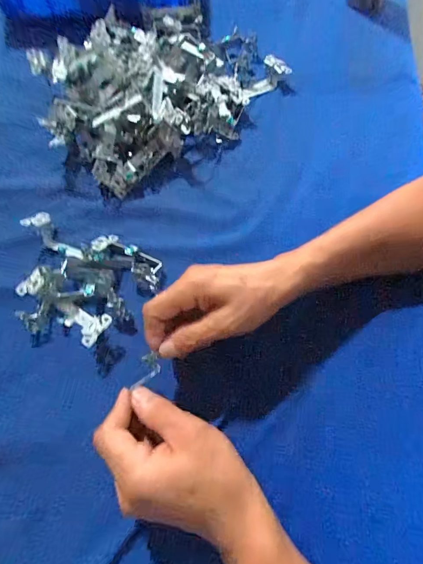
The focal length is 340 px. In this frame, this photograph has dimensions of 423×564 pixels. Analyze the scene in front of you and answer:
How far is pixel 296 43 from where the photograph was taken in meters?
0.818

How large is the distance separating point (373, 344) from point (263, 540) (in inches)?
8.23

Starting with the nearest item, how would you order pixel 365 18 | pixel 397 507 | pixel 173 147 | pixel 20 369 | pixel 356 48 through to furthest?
pixel 397 507 < pixel 20 369 < pixel 173 147 < pixel 365 18 < pixel 356 48

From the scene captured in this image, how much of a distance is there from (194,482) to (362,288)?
0.783 feet

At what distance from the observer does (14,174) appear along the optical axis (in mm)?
459

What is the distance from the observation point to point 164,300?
0.944 feet

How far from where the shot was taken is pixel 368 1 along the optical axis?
639 millimetres

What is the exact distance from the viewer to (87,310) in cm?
38.5

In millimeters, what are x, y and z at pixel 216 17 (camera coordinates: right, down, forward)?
(16, -610, 748)

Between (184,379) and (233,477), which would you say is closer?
(233,477)

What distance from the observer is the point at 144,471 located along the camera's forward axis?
0.792ft

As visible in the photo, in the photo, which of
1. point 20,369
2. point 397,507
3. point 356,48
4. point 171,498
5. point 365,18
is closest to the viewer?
point 171,498

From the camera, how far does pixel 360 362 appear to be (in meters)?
0.351

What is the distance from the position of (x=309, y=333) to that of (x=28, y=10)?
0.738m

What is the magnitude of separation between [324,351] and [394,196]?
0.589 ft

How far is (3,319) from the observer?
38.3 cm

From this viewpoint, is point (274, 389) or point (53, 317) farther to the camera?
point (53, 317)

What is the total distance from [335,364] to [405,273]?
0.403 feet

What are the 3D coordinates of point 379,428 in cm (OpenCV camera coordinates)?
(17.7, 15.2, 33.9)

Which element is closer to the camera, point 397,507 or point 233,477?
point 233,477

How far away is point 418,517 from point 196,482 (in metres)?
0.227

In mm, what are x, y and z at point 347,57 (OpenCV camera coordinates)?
(329, -542, 751)

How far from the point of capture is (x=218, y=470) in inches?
9.75
